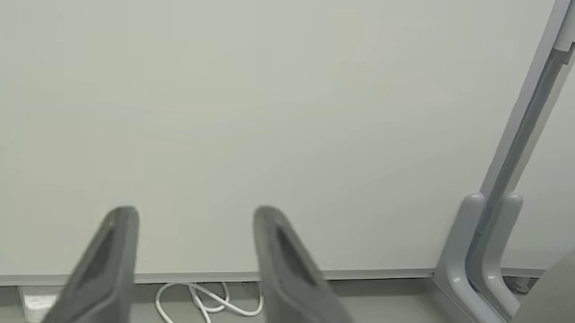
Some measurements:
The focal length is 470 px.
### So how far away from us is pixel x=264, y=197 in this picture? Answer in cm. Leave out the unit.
74.7

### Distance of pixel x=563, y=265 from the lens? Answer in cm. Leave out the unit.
62.1

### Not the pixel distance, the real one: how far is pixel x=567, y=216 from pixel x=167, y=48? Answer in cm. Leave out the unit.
80.4

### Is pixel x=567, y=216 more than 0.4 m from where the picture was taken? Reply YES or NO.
YES

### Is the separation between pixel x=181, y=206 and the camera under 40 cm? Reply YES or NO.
NO

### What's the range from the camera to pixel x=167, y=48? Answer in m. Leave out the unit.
0.606

